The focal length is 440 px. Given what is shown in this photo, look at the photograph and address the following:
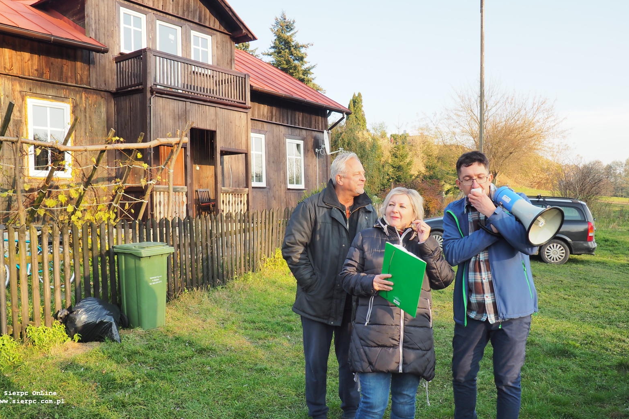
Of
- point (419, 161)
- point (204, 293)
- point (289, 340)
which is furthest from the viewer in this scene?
point (419, 161)

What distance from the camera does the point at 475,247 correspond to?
2790 mm

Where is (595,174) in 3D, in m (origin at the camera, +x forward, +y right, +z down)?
(21.33, 13.53, -1.71)

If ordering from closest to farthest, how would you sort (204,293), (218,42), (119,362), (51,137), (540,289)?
(119,362)
(204,293)
(540,289)
(51,137)
(218,42)

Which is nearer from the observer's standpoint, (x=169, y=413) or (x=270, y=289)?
(x=169, y=413)

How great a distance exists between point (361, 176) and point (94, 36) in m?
10.1

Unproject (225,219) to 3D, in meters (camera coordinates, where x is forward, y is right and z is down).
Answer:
(7.88, -1.58, 0.18)

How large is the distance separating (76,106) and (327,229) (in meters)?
9.39

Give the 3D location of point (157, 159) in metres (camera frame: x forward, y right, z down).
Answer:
(11.78, -4.15, -1.33)

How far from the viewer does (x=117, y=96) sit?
36.2 feet

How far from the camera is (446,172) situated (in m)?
29.2

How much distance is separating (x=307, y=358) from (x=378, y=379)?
0.84m

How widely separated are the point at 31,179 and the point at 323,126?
10.2 meters

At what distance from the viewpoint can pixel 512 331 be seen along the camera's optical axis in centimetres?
278

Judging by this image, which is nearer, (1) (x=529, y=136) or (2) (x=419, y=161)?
(1) (x=529, y=136)

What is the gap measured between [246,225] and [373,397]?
6.15 meters

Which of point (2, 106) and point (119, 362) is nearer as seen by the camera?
point (119, 362)

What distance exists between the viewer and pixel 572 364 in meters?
4.57

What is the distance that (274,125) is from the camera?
1514cm

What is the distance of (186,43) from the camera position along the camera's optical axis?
12.7 metres

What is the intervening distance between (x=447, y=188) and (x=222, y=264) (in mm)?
23074

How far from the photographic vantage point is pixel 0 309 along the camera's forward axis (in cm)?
439

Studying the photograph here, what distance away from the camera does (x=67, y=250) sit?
5074 millimetres
